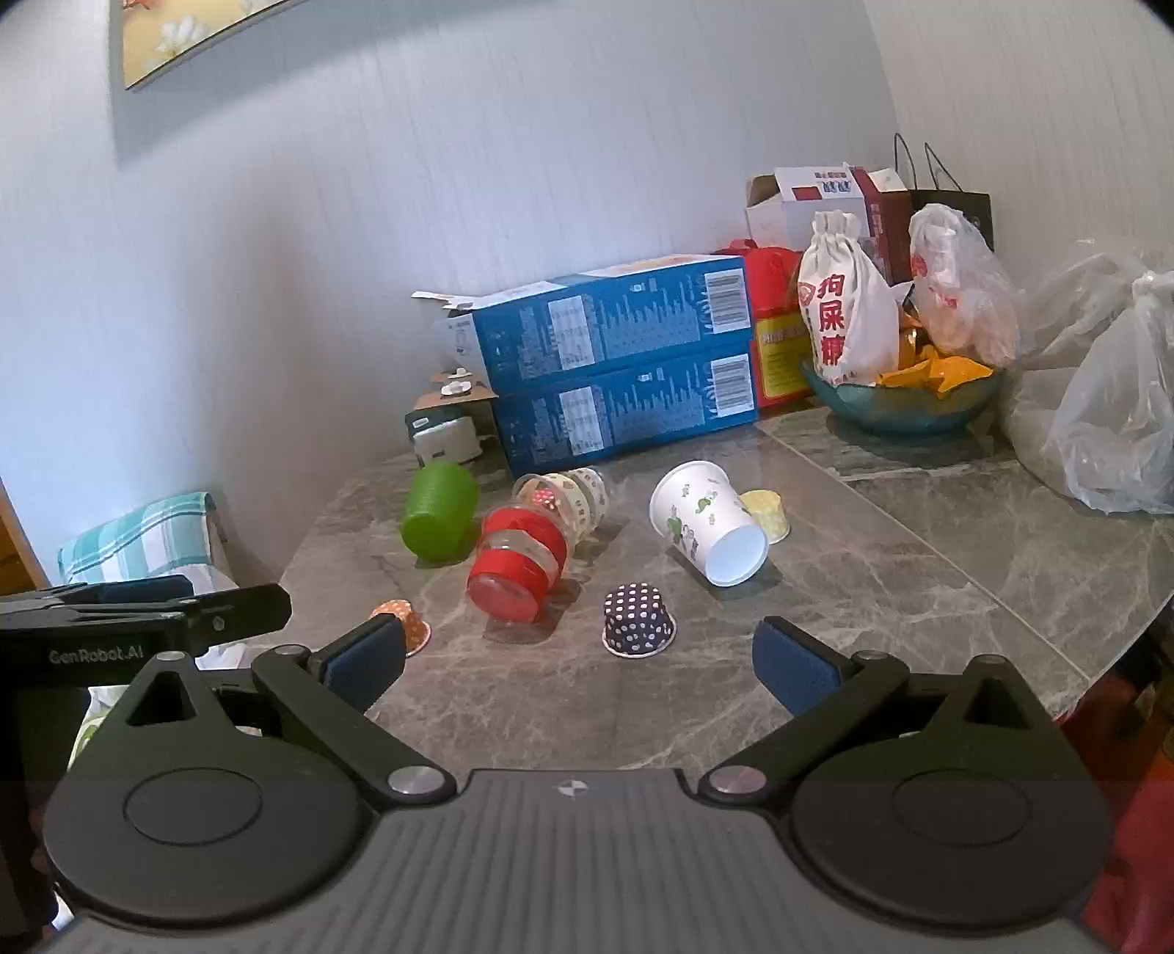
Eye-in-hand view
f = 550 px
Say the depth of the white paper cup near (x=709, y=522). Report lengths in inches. About 14.2 inches
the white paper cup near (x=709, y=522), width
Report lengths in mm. About 56 millimeters
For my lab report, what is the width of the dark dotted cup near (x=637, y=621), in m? About 0.043 meters
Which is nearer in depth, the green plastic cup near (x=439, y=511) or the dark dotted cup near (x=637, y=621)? The dark dotted cup
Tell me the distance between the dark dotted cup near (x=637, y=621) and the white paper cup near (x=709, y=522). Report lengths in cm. About 8.5 centimeters
